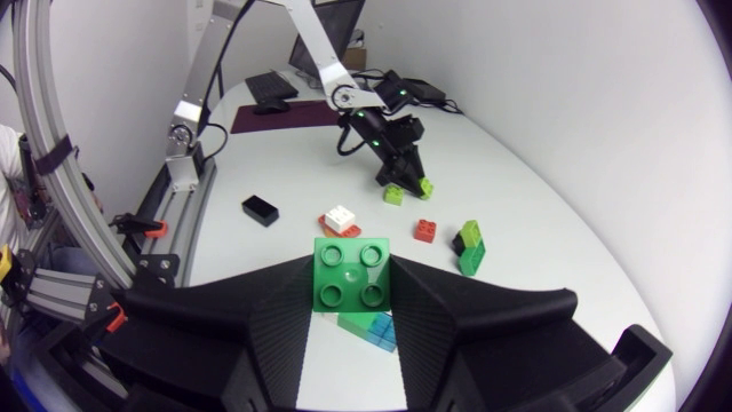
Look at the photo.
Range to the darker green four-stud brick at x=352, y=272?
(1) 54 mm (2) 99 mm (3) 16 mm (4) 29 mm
2
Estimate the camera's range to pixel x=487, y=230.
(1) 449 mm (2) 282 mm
1
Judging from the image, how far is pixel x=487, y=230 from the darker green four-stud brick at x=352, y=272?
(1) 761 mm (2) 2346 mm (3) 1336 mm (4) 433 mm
4
